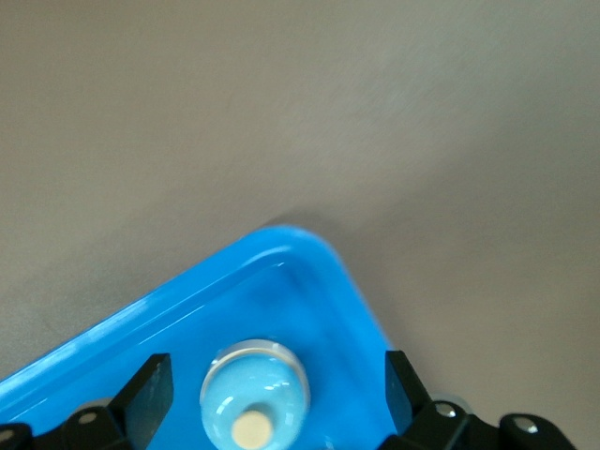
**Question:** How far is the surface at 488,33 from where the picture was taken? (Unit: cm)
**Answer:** 23.0 centimeters

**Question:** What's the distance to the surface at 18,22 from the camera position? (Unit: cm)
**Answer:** 20.9 centimeters

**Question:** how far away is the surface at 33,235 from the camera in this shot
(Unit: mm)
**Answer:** 214 millimeters

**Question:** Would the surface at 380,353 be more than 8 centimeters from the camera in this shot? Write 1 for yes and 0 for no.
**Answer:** 1

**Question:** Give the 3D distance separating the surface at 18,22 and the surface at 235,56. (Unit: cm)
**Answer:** 12.5 centimeters

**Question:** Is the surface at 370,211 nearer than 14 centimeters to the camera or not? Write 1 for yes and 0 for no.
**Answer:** 0

